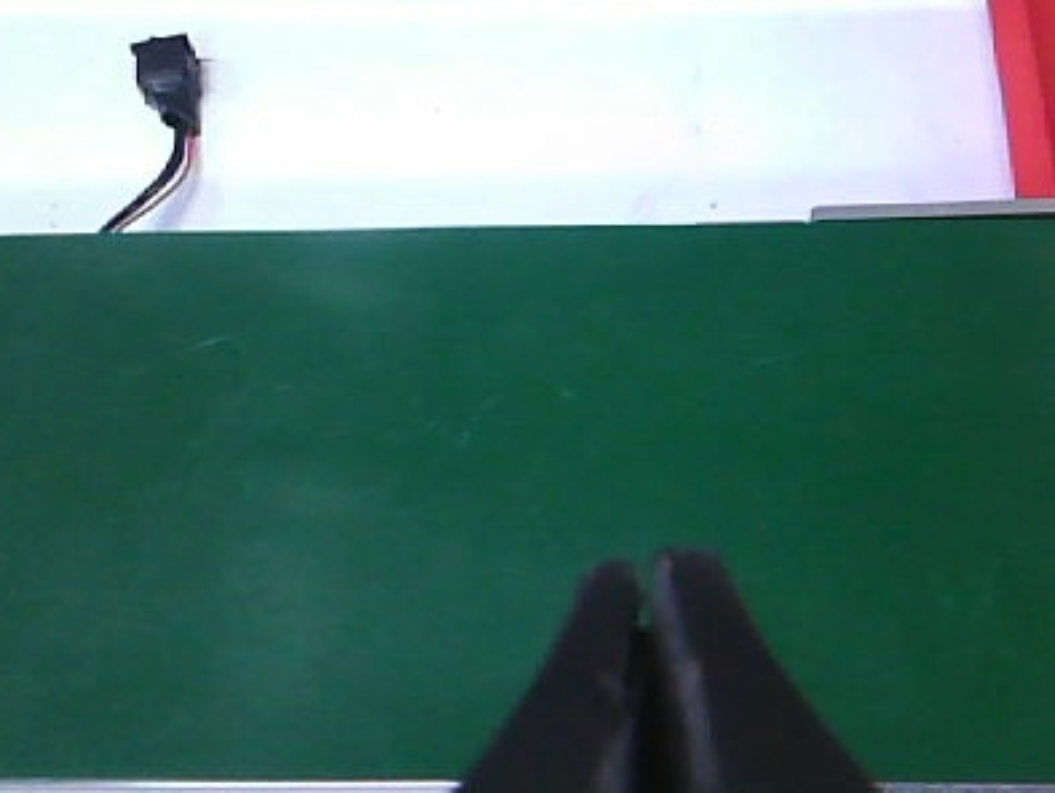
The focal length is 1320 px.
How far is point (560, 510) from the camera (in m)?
0.32
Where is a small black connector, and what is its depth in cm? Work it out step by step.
Position in the image: (167, 70)
Edges: (163, 39), (175, 130)
Size in the image = sqrt((175 - 163)**2 + (130 - 39)**2) = 92 px
Physical size ~ 3.5 cm
Depth = focal length * physical size / size in the image = 1320 * 3.5 / 92 = 50.2 cm
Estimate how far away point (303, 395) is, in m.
0.34
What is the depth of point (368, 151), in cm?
47.2
